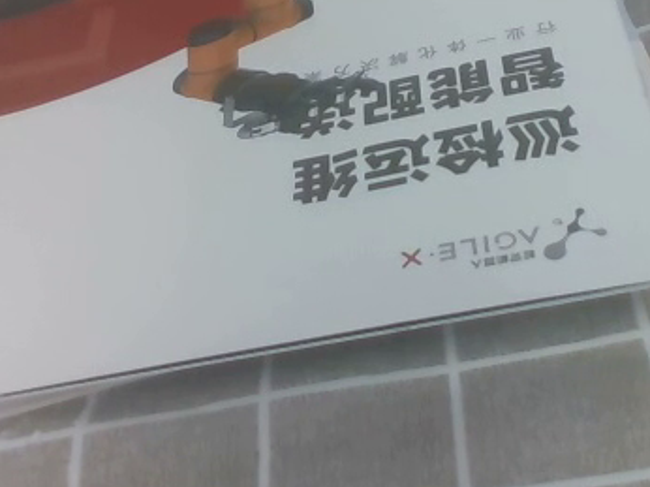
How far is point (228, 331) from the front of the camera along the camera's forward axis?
0.27 m

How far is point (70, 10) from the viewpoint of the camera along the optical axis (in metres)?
0.39

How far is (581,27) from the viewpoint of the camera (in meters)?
0.31

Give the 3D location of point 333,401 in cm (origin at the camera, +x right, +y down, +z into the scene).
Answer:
(0.2, 3.8, 27.5)

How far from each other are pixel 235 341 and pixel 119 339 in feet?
0.10

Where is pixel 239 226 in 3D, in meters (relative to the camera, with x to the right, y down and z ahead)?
(-0.022, -0.004, 0.294)

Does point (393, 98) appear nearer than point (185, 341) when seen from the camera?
No

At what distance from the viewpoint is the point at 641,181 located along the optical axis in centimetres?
26.6

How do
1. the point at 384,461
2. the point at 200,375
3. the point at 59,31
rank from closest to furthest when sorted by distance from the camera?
the point at 384,461 → the point at 200,375 → the point at 59,31

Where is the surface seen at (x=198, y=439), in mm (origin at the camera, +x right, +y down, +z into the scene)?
(-30, 47, 278)

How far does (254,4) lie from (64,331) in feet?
0.43

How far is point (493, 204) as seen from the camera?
0.899 ft

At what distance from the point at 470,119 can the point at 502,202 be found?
3.3cm

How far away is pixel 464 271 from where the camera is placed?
0.862 ft

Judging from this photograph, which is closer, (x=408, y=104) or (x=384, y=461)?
(x=384, y=461)

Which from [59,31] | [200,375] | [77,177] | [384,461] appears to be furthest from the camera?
[59,31]

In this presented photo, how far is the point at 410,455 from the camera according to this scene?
258mm

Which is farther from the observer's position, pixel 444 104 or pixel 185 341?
pixel 444 104

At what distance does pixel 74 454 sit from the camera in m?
0.29

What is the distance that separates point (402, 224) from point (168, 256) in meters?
0.06

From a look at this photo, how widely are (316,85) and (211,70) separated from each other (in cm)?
3.8

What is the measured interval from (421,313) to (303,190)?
0.06 m

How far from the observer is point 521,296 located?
0.832 feet
